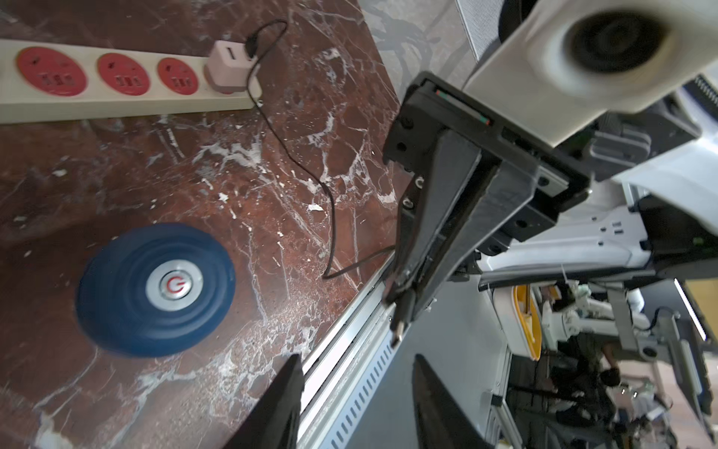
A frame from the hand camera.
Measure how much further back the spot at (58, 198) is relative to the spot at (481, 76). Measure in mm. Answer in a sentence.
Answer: Relative to the camera, the spot at (58, 198) is deeper than the spot at (481, 76) by 96 millimeters.
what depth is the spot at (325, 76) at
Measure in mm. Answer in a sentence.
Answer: Relative to the camera, the spot at (325, 76) sits at a depth of 471 millimeters.
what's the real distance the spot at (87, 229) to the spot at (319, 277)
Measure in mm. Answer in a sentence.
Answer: The spot at (87, 229) and the spot at (319, 277) are 248 millimeters apart.
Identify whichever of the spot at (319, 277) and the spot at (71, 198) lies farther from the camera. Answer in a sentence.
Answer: Between the spot at (319, 277) and the spot at (71, 198), the greater distance from the camera belongs to the spot at (319, 277).
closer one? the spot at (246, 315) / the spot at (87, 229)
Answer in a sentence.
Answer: The spot at (246, 315) and the spot at (87, 229) differ in depth, and the closer of them is the spot at (87, 229).
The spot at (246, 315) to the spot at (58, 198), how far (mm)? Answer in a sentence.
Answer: The actual distance between the spot at (246, 315) and the spot at (58, 198) is close to 190 millimeters.
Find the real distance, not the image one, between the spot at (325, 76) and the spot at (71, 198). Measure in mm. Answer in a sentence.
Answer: From the spot at (325, 76) to the spot at (71, 198) it is 396 millimeters.
